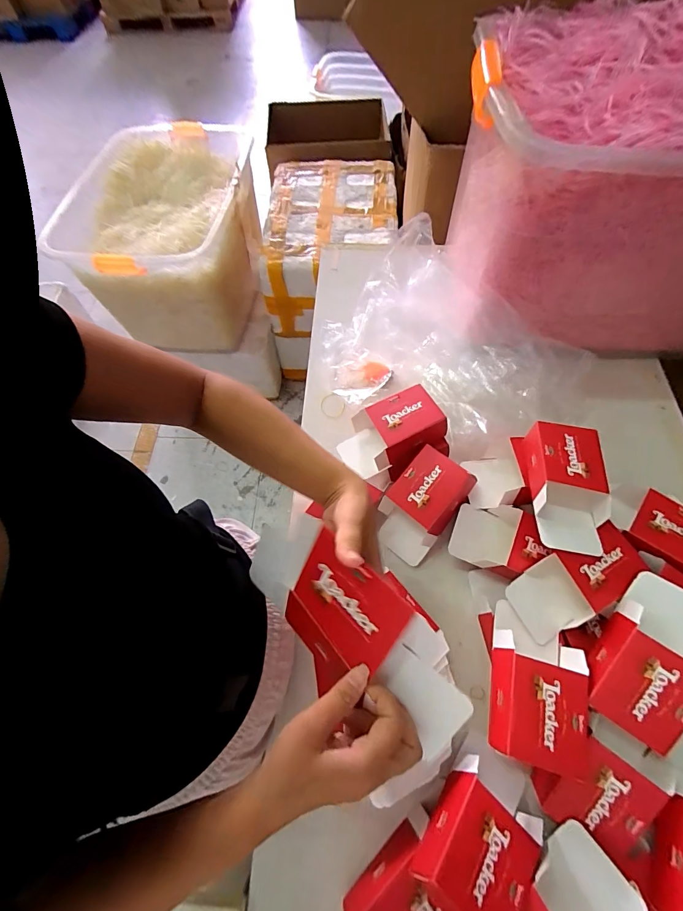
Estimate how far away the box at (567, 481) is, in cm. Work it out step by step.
Endpoints: (557, 424), (583, 555)
Real span ≈ 17.4 cm
Span in the image = √((583 − 557)² + (555 − 424)²) = 134 px
Focal length ≈ 370 px
Depth = focal length × real span ÷ span in the image = 370 × 17.4 ÷ 134 = 48.0 cm
